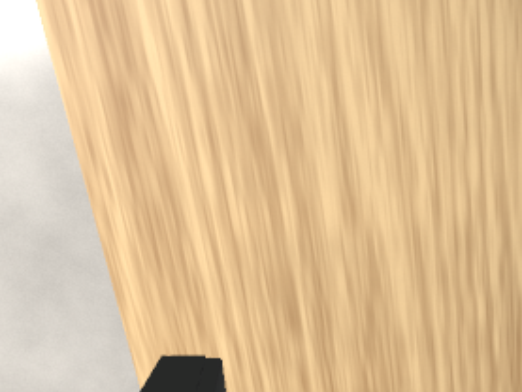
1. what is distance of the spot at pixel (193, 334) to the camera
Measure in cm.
approximately 39.7 centimetres
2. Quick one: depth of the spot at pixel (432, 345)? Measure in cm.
approximately 38.3 centimetres
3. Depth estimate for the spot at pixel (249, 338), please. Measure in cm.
approximately 39.4 centimetres
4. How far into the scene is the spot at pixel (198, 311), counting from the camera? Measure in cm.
approximately 39.1 centimetres
